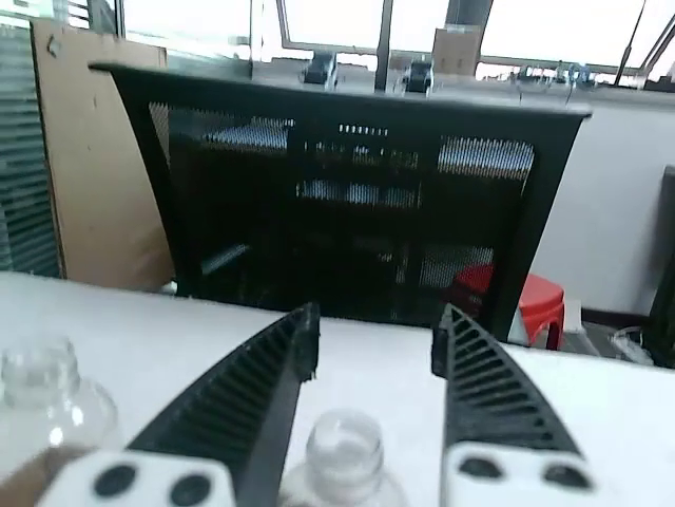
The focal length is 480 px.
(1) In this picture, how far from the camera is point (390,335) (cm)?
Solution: approximately 39.1cm
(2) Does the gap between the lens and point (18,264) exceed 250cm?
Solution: no
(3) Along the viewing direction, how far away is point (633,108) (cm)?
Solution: approximately 165.2cm
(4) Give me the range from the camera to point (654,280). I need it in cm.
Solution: approximately 181.0cm
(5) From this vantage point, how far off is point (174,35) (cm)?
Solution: approximately 155.6cm
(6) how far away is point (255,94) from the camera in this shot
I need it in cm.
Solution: approximately 46.4cm
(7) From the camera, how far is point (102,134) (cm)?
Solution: approximately 97.1cm
